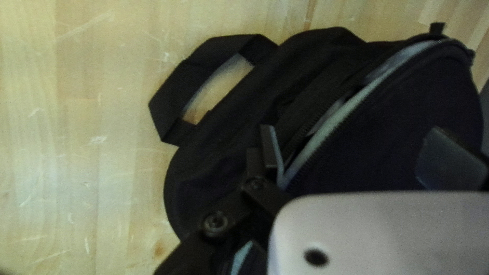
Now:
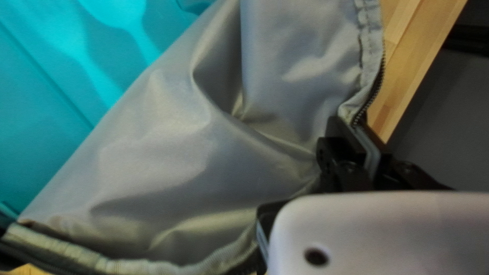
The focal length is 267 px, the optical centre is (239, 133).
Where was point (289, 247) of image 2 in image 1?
on the gripper
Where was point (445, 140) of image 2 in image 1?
out of view
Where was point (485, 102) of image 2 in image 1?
out of view
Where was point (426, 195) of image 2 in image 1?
on the gripper
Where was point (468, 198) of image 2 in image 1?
on the gripper
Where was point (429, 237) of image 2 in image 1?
on the gripper
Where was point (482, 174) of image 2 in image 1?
out of view
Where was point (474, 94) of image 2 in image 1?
out of view
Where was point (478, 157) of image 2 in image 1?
out of view
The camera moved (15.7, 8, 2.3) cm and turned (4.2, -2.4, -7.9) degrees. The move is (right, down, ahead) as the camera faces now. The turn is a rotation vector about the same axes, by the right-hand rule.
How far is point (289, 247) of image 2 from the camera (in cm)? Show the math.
Match in image 1: it moves with the camera, so can't triangulate
Estimated depth ~ 7.3 cm
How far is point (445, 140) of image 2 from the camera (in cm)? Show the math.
Match in image 1: out of view, so can't triangulate
Estimated depth ~ 43.3 cm
